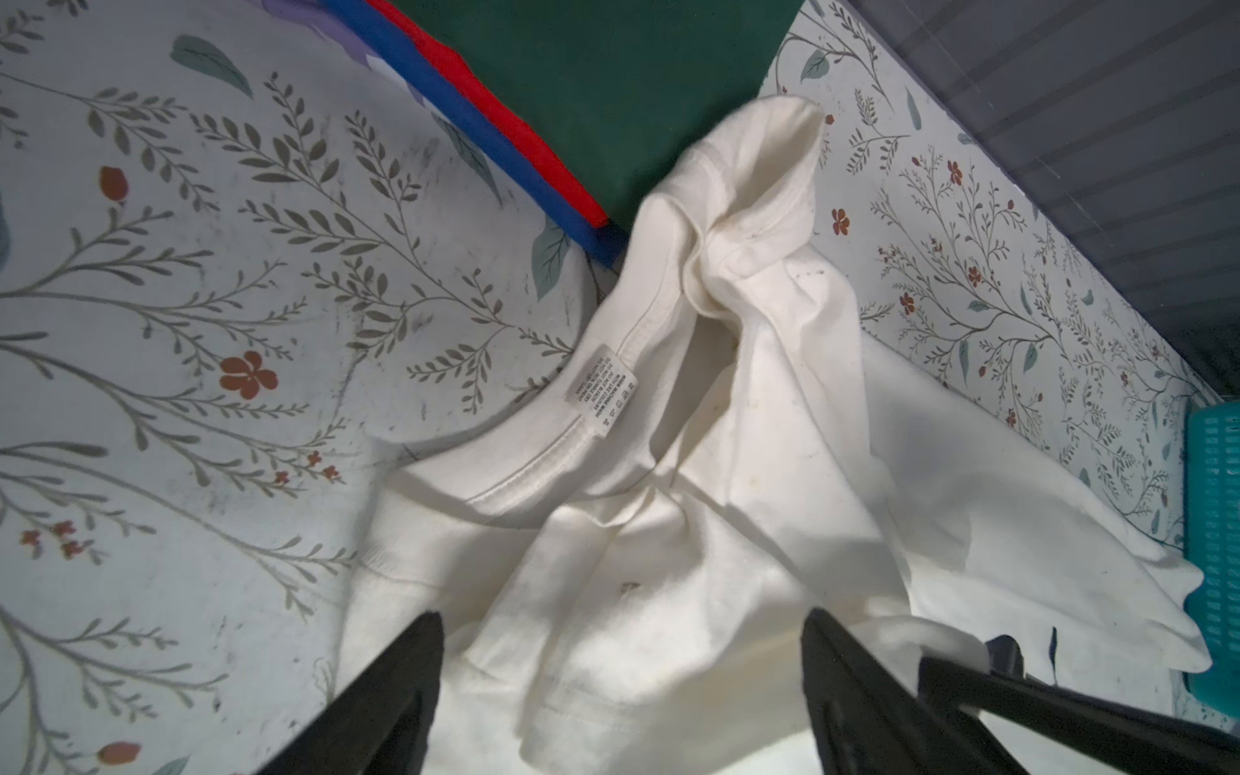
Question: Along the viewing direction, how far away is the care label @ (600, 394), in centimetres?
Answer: 19.2 cm.

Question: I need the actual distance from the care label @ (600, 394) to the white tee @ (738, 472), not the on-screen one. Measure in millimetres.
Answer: 71 mm.

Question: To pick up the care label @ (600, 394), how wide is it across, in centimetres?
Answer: 2.3 cm.

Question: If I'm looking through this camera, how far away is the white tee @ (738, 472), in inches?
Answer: 7.8 in.

